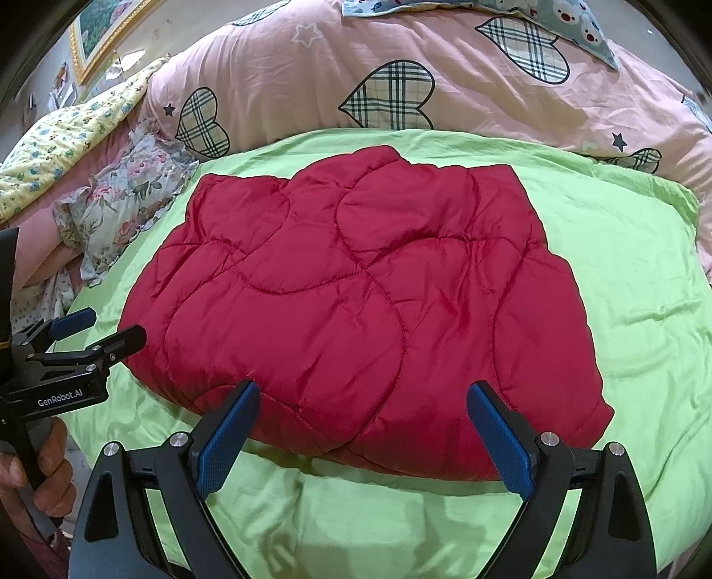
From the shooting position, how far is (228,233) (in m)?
0.25

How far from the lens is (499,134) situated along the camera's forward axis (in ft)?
1.35

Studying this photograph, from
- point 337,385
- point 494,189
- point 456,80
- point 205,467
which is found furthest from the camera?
point 456,80

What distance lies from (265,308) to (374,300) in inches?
3.10

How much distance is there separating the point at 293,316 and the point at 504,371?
0.14 metres

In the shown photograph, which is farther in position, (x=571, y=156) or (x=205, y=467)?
(x=571, y=156)

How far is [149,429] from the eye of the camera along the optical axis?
8.91 inches

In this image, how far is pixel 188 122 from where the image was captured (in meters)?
0.46

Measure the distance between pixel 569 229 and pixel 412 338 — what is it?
12.86 inches

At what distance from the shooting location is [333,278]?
7.71 inches

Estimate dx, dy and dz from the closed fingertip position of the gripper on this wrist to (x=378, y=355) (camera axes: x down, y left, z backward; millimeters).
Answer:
(-7, -10, -30)

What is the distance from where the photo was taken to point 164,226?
0.52 metres

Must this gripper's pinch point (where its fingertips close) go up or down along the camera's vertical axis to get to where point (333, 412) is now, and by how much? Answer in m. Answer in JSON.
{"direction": "down", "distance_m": 0.026}

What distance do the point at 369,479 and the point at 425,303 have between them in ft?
0.47

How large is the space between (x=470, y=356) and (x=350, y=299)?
0.09 m

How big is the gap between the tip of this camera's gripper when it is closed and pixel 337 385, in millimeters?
31

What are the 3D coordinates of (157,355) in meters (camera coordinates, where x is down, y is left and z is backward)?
(0.045, 0.181, -0.193)

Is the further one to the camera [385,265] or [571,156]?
[571,156]

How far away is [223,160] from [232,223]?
43.4 cm

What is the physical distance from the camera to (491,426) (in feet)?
0.28

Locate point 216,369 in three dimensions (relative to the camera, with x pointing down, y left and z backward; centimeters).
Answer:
(4.6, 10.2, -17.2)

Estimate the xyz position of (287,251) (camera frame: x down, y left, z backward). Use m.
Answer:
(-0.044, 0.058, -0.215)

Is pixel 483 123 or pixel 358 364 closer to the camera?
pixel 358 364

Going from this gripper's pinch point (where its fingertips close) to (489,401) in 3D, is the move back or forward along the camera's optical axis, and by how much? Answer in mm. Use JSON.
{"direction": "back", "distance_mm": 36}

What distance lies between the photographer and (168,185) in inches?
20.59

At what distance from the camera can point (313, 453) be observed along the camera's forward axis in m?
0.17

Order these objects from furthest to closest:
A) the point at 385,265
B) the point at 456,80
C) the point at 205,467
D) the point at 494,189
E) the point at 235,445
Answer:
the point at 456,80 > the point at 494,189 > the point at 385,265 > the point at 235,445 > the point at 205,467
